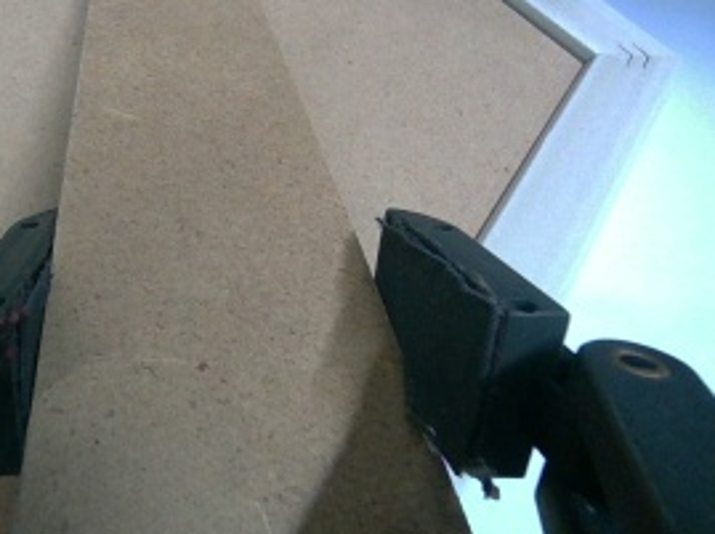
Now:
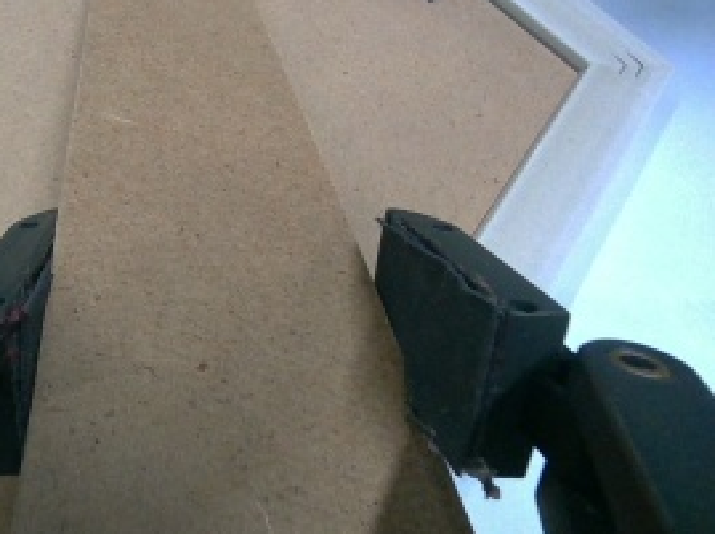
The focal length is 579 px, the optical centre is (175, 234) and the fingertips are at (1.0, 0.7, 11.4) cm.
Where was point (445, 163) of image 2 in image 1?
[454, 152]
